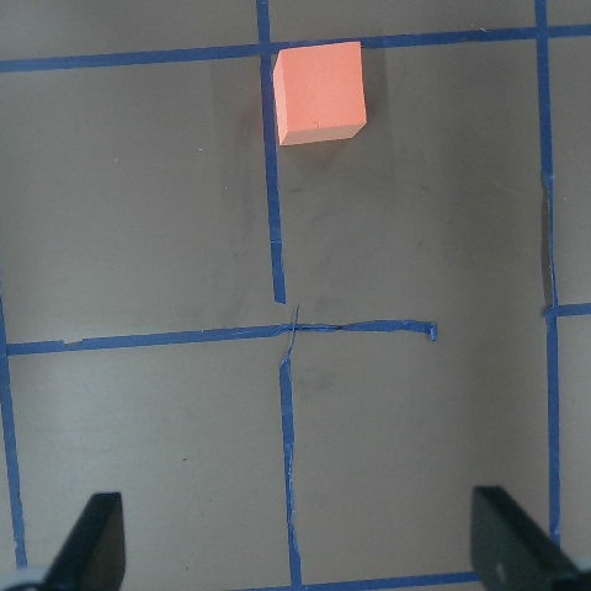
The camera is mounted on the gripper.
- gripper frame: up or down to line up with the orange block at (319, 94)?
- Move the gripper up.
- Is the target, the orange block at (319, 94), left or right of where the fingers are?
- The answer is right.
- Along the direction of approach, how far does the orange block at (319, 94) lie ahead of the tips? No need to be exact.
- Around 0.29 meters forward.
